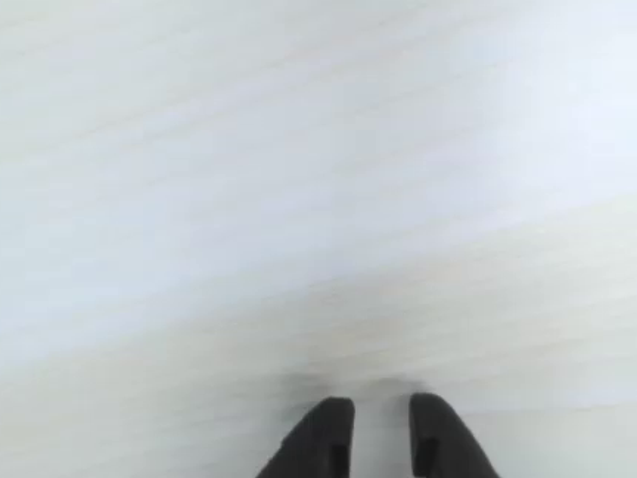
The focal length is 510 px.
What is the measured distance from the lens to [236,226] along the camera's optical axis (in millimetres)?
129

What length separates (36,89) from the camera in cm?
13.7

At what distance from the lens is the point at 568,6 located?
11.8cm

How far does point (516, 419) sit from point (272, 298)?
0.07m

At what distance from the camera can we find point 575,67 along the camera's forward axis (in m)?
0.12

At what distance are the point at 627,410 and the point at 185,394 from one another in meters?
0.11

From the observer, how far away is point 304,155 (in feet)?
0.42

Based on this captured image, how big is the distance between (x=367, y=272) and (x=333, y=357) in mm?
23

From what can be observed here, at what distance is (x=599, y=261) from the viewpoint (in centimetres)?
11.8

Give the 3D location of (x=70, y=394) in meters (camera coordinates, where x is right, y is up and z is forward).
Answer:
(-0.066, -0.042, 0.135)

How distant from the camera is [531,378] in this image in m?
0.12

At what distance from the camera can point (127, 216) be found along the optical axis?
133mm

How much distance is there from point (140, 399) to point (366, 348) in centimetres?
6.1

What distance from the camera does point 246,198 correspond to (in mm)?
129

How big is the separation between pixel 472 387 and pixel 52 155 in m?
0.12

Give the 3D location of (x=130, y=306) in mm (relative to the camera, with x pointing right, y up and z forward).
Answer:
(-49, -18, 133)

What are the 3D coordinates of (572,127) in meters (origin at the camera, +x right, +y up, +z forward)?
(0.058, 0.025, 0.118)
